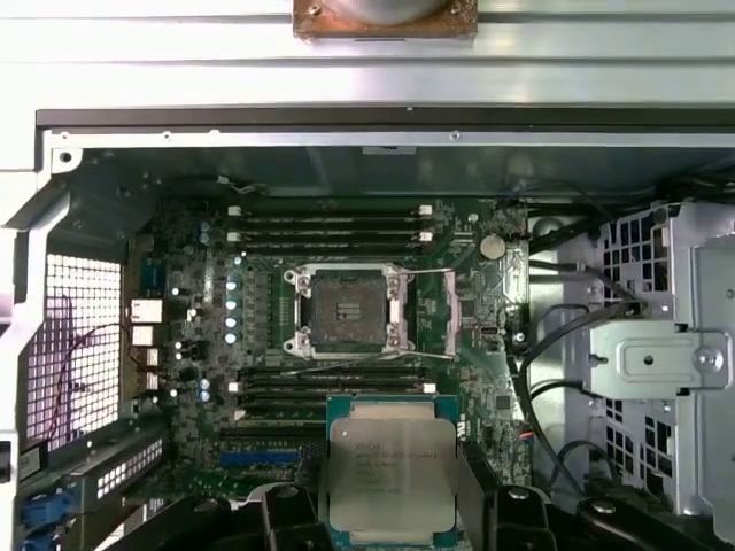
deeper object, the cpu at (392, 478) vs the green motherboard at (207, 379)	green motherboard
estimated depth of the uncovered socket at (348, 316) (m)	0.360
true distance the uncovered socket at (348, 316) to the green motherboard at (207, 379) (m)	0.122
front-most of the spot at (169, 175), the spot at (199, 147)	spot at (199, 147)
Euclidean the spot at (730, 178)–the spot at (199, 147) (m)	0.303
the spot at (370, 398) depth (m)	0.159
camera range to the spot at (436, 59) (m)	0.392
